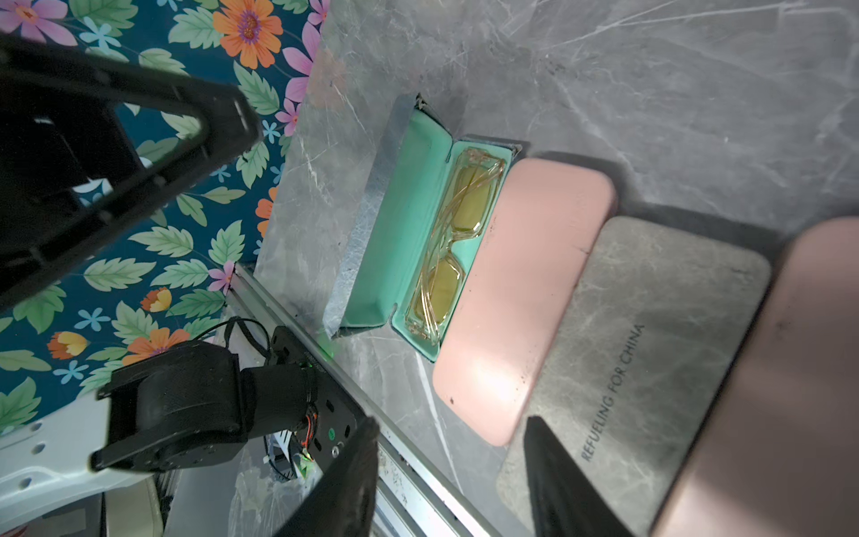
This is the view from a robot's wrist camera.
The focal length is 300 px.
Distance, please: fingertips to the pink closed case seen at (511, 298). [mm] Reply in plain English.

103 millimetres away.

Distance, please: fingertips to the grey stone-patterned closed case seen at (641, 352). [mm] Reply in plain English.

104 millimetres away.

